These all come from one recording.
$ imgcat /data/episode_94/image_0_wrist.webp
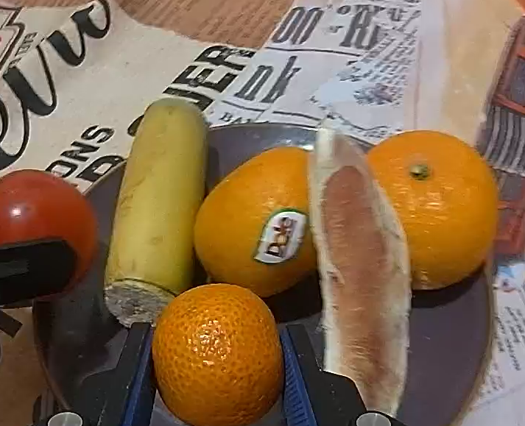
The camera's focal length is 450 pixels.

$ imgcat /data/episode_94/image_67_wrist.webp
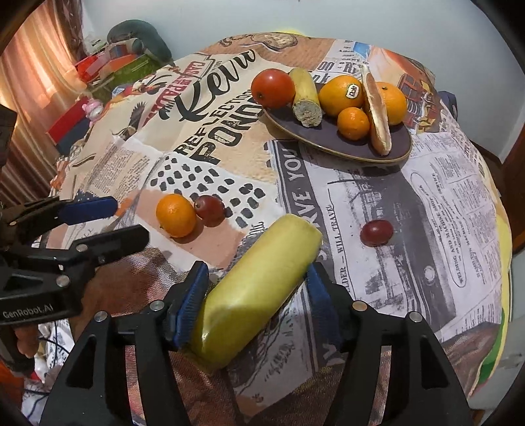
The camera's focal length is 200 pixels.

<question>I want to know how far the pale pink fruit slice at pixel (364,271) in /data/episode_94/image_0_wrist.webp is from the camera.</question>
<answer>Around 140 millimeters</answer>
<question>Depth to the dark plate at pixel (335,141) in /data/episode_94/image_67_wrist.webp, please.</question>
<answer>Around 195 millimeters</answer>
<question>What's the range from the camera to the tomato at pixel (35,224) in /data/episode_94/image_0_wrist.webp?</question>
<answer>Around 139 millimeters</answer>
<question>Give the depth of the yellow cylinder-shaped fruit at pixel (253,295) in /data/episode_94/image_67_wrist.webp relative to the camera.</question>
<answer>Around 97 millimeters</answer>
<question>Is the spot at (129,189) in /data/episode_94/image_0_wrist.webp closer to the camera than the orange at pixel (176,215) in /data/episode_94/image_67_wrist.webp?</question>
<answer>Nope</answer>
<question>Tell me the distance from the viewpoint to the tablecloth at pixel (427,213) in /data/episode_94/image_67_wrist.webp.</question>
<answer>Around 144 millimeters</answer>
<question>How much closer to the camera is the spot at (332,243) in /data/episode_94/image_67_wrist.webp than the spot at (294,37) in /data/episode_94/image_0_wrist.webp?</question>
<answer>200 millimeters</answer>
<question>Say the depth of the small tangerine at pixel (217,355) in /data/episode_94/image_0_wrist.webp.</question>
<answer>Around 100 millimeters</answer>
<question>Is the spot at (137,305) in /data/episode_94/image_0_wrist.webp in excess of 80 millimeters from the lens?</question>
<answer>Yep</answer>
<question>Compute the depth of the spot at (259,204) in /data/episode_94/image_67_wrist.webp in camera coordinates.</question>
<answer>Around 164 millimeters</answer>
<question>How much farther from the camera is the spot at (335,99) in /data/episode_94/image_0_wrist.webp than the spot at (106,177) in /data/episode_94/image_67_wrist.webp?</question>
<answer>80 millimeters</answer>
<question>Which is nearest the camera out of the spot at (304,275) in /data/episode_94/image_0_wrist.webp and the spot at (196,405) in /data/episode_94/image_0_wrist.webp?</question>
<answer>The spot at (196,405) in /data/episode_94/image_0_wrist.webp</answer>
